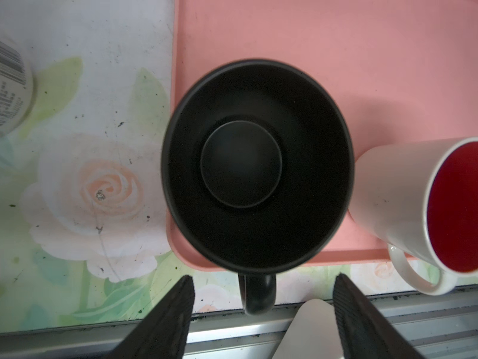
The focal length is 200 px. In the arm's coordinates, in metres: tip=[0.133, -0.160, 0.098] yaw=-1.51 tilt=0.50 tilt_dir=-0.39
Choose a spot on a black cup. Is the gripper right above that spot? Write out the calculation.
Black cup: at (255, 161)
Going straight down, the gripper lands at: (260, 282)
Error right in the image ≈ 0.012 m (measured parallel to the ground, though from here the point appears left of the landing spot)
Error up in the image ≈ 0.058 m
Image right, in the arm's axes = (cos(yaw), sin(yaw)) = (cos(-1.51), sin(-1.51)) = (0.061, -0.998)
Image up, in the arm's axes = (-sin(yaw), cos(yaw)) = (0.998, 0.061)
Move = error right × image right + error up × image up = 0.012 × (0.061, -0.998) + 0.058 × (0.998, 0.061) = (0.059, -0.008) m
Goal = tip + move = (0.133, -0.160) + (0.059, -0.008) = (0.192, -0.168) m
Distance to move = √(0.059² + (-0.008)²) = 0.060 m
Lined up (within 0.02 m)? 0.060 ≥ 0.02, so no
